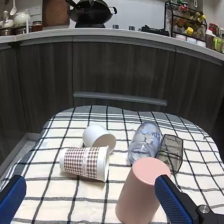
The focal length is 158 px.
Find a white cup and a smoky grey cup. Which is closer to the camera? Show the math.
White cup: pixel (98, 137), depth ≈ 34.8 cm
Smoky grey cup: pixel (170, 152), depth ≈ 31.5 cm
Depths: 31.5 < 34.8
Closer: smoky grey cup
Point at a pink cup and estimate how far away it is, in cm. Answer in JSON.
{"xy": [141, 192], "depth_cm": 19.0}
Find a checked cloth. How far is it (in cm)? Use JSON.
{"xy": [66, 214], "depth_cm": 24.8}
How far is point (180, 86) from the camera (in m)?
0.824
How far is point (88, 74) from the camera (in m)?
0.887
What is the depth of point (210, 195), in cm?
26.1
